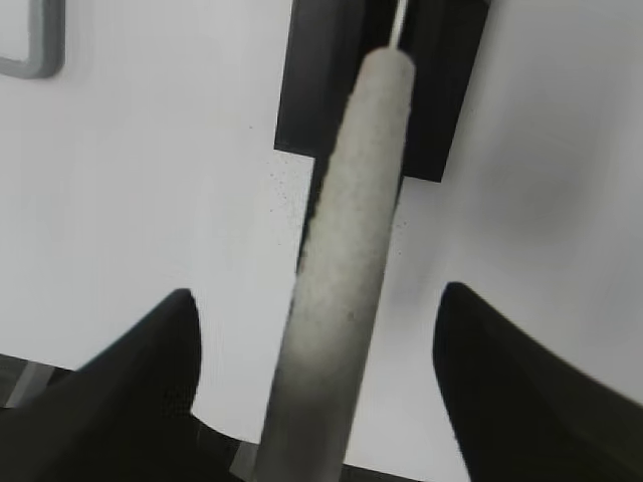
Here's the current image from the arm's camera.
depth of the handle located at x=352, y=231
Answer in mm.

around 91 mm

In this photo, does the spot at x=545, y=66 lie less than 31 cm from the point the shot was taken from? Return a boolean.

true

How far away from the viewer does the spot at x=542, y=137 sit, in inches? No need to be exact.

around 9 in

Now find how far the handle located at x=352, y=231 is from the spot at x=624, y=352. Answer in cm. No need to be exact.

around 23 cm

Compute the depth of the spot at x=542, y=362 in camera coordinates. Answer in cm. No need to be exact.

around 8 cm

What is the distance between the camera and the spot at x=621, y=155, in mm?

around 220 mm

